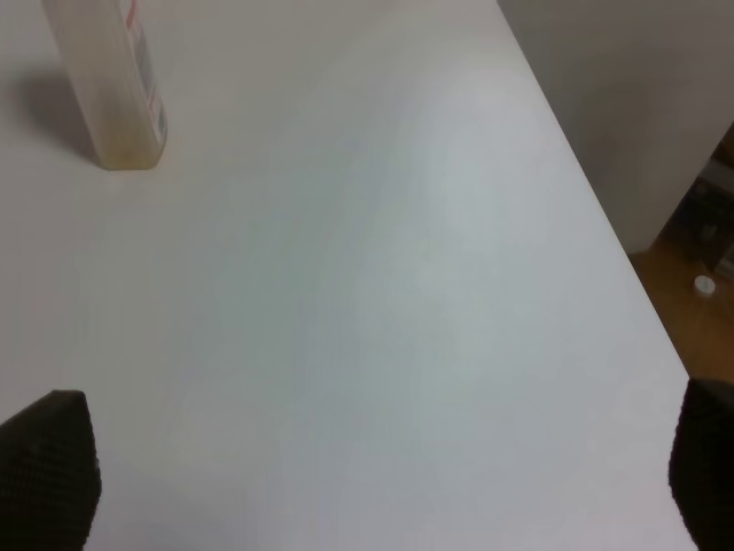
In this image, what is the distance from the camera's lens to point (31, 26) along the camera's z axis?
1.888 feet

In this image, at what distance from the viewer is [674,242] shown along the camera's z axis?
1650 mm

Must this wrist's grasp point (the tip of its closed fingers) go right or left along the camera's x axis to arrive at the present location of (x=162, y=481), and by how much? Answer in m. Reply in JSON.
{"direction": "left", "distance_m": 0.102}

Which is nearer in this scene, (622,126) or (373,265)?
(373,265)

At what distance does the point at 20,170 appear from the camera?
46.8cm

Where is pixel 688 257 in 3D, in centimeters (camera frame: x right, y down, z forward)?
(75.4, -5.1, 162.2)

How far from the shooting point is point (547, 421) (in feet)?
1.21

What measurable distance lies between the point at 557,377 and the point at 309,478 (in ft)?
0.49

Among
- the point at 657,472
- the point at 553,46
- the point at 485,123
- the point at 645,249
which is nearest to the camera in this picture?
the point at 657,472

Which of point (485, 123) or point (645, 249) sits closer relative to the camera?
point (485, 123)

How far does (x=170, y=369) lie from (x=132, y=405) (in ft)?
0.09

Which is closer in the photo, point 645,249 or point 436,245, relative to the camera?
point 436,245

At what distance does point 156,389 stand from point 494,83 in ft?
1.20

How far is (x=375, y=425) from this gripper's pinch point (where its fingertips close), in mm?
245

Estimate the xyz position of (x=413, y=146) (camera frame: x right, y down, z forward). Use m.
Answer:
(0.036, -0.099, 0.512)

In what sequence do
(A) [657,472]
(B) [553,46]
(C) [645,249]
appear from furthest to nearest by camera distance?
(C) [645,249], (B) [553,46], (A) [657,472]

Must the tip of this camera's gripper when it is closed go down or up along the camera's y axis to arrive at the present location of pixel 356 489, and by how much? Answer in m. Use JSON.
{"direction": "down", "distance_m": 0.071}

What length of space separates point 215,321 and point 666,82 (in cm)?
97.7

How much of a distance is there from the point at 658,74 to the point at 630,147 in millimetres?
161

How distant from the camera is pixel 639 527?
0.34m

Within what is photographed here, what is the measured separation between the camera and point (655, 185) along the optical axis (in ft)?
4.40

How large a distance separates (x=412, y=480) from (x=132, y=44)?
29.7 cm

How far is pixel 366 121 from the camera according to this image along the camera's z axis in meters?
0.53

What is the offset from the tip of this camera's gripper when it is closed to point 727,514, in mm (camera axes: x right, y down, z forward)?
(51, 5, -13)

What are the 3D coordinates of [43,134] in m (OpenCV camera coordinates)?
(-0.226, -0.102, 0.492)

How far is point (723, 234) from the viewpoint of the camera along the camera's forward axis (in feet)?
5.08

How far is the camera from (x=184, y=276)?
0.42m
